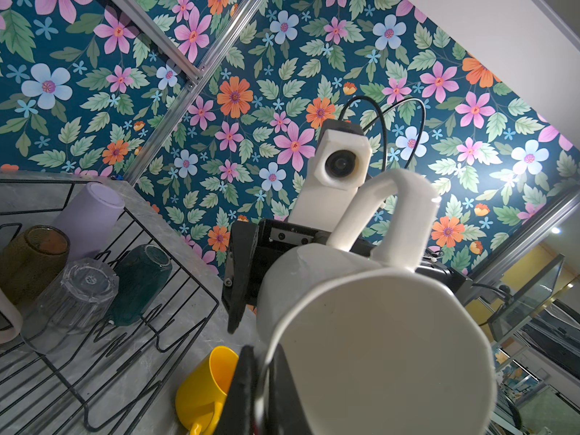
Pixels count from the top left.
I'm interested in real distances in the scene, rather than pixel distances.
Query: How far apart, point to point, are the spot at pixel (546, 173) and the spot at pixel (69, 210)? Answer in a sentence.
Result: The estimated distance from the spot at pixel (69, 210) to the spot at pixel (546, 173) is 1115 mm.
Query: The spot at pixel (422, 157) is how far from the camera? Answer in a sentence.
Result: Seen from the camera, the spot at pixel (422, 157) lies at a depth of 761 mm.
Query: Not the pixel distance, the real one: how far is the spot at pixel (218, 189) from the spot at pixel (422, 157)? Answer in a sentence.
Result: The spot at pixel (218, 189) and the spot at pixel (422, 157) sit about 640 mm from each other.
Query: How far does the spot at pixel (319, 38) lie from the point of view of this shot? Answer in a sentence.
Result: The spot at pixel (319, 38) appears at a camera distance of 750 mm.
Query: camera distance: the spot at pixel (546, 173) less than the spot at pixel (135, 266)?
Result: No
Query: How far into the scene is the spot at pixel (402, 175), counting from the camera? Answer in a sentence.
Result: In this image, the depth of the spot at pixel (402, 175) is roughly 99 mm.
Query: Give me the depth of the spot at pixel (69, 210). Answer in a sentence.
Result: Seen from the camera, the spot at pixel (69, 210) lies at a depth of 334 mm.
